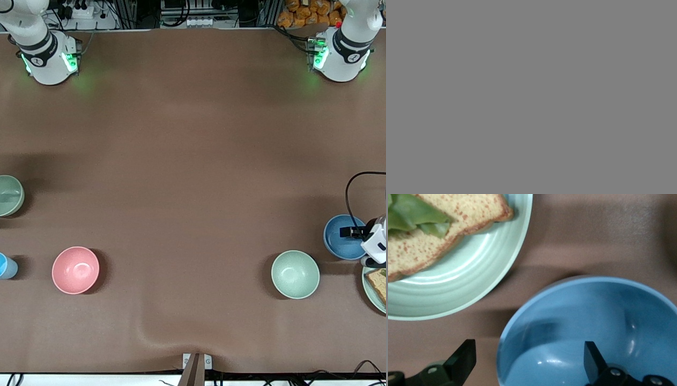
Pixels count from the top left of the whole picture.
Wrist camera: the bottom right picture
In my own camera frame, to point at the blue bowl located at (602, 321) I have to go up.
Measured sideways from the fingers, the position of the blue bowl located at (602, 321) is 7 cm right.
